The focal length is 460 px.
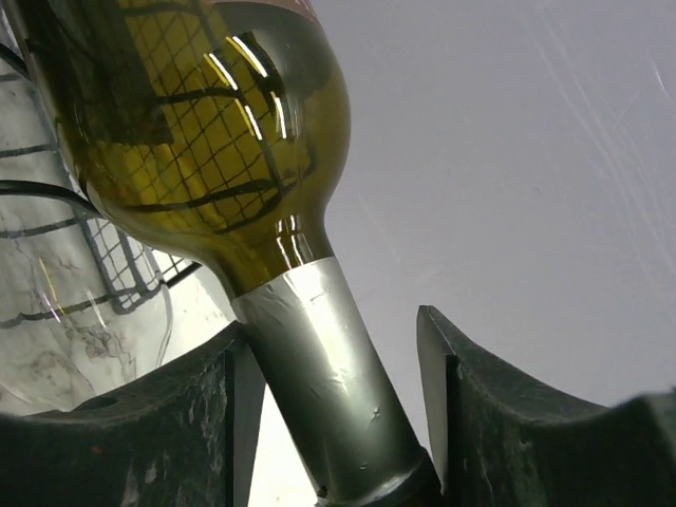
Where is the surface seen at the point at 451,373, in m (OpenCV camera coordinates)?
(0.022, 0.024, 0.089)

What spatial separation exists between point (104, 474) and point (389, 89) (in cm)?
22.8

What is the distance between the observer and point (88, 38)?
0.100 meters

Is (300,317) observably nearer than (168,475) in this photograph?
No

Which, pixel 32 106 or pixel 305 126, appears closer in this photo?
pixel 305 126

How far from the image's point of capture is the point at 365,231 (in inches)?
11.00

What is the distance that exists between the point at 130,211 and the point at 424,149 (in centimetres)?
17.5

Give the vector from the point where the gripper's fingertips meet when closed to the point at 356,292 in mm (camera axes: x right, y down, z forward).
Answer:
(9, 5, 148)

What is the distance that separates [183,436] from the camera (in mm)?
71

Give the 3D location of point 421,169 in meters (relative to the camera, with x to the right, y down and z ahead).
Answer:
(0.047, -0.046, 0.252)

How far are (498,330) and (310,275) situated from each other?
0.638 ft

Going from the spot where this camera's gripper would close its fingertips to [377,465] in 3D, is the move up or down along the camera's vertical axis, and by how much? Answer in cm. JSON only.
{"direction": "down", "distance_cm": 2.6}

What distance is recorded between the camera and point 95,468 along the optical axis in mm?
53

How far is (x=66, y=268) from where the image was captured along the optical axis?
0.226 m

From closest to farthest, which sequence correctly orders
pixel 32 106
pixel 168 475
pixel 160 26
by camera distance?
pixel 168 475, pixel 160 26, pixel 32 106

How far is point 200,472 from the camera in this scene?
3.07 inches

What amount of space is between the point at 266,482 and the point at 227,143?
227 mm

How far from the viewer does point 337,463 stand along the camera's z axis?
10.0 cm

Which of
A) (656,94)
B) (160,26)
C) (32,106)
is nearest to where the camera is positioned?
(160,26)

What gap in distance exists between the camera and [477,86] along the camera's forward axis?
226 millimetres

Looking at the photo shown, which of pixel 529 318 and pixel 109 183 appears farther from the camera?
pixel 529 318

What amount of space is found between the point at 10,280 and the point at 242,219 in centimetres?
15.8

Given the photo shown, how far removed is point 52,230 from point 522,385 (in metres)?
0.227

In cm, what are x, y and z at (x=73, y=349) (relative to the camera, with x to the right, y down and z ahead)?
(-12.1, 4.4, 21.5)

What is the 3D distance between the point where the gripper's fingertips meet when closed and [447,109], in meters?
0.139

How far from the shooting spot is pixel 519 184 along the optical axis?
234mm

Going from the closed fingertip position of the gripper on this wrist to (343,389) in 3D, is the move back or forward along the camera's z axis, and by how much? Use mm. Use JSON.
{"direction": "back", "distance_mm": 48}
